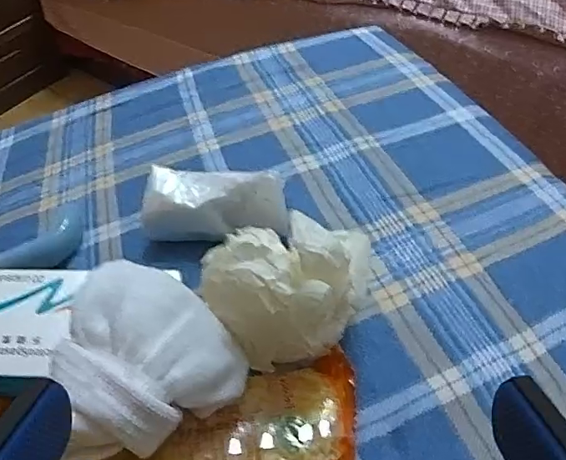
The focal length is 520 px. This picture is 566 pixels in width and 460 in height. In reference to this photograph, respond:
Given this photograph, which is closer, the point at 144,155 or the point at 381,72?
the point at 144,155

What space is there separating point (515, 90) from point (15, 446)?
0.694m

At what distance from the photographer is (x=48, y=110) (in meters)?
1.600

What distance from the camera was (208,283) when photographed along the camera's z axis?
0.518 ft

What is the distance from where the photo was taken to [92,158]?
0.322 meters

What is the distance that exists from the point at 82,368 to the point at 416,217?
0.168 meters

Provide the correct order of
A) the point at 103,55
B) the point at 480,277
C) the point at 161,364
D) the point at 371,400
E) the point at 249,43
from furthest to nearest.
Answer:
the point at 103,55
the point at 249,43
the point at 480,277
the point at 371,400
the point at 161,364

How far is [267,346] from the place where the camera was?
15.8cm

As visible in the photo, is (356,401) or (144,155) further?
(144,155)

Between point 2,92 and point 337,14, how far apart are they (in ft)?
4.592

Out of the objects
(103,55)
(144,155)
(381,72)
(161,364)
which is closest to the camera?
(161,364)

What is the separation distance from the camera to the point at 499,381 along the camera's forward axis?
17.4cm

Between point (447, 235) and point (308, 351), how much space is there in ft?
0.337

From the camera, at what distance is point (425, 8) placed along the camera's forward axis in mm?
678

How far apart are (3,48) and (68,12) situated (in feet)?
1.069

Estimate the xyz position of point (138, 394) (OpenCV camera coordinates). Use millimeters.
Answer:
(-40, 46, 134)

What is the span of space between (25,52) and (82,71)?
9.37 inches

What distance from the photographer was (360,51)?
0.377 m

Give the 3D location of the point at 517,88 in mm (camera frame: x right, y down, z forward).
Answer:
(315, -192, 622)

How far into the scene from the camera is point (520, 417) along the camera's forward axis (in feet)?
0.297

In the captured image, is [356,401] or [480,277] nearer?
[356,401]

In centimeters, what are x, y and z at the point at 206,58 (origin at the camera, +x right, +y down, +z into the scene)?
(-16.9, -37.9, 108.5)

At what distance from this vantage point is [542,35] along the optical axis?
22.61 inches
